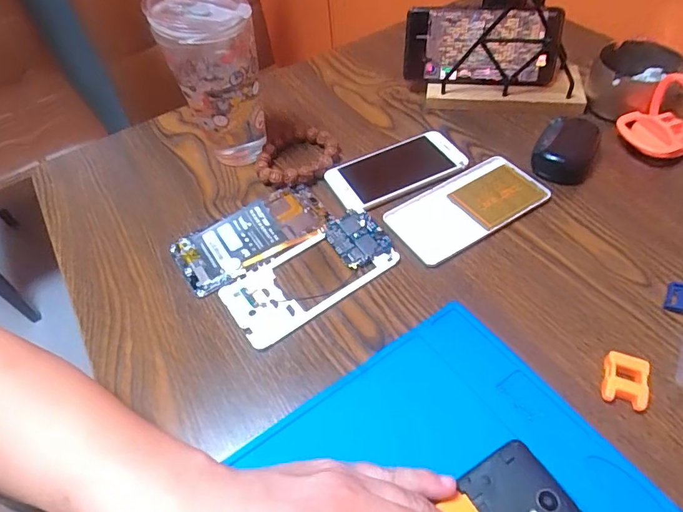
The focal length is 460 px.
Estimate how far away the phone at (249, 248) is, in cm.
41.7
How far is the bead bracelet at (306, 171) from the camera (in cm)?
47.3
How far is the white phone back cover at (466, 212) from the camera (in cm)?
42.3
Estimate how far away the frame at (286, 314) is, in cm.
38.5
